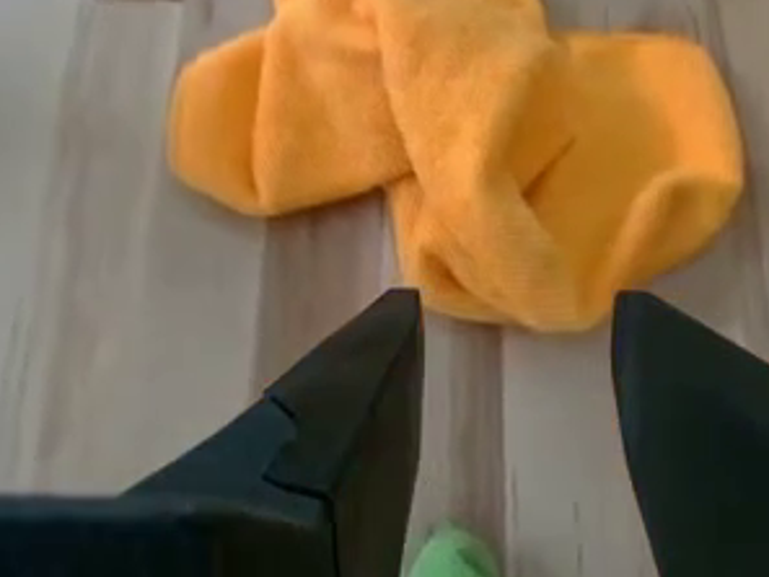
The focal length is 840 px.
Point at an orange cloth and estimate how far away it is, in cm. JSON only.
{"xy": [459, 130], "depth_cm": 27.6}
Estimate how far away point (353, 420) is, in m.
0.07
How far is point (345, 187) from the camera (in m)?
0.31
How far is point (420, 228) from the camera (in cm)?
28.9
